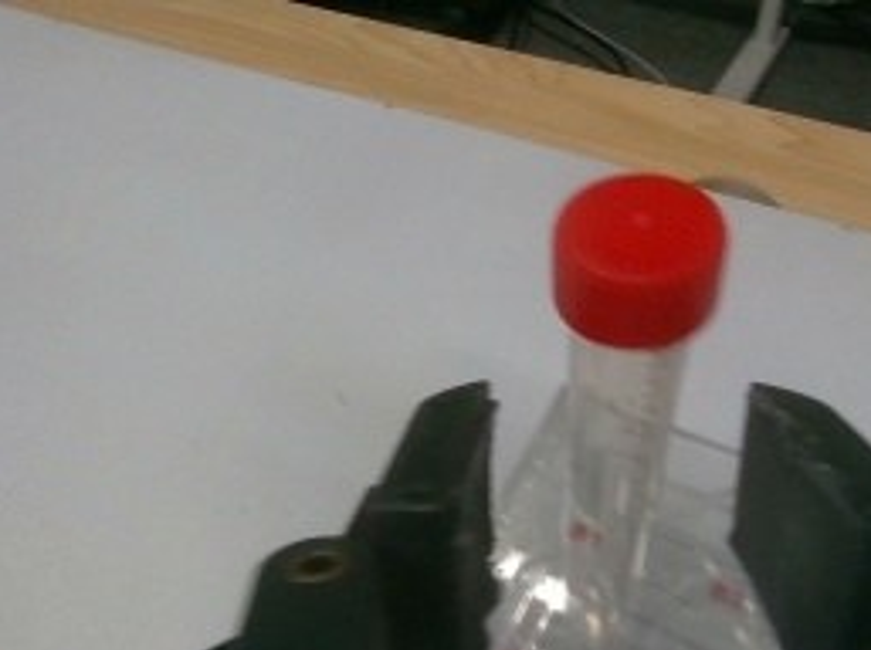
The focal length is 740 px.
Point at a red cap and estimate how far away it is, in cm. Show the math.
Position in the image: (642, 225)
Edge pixels: (638, 177), (638, 347)
Apparent size = 347 − 177 = 170 px
Real size ≈ 2.0 cm
Distance from the camera = focal length × real size ÷ apparent size = 740 × 2.0 ÷ 170 = 8.7 cm
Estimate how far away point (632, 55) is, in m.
1.514
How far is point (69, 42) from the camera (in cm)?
35.9
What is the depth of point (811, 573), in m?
0.081
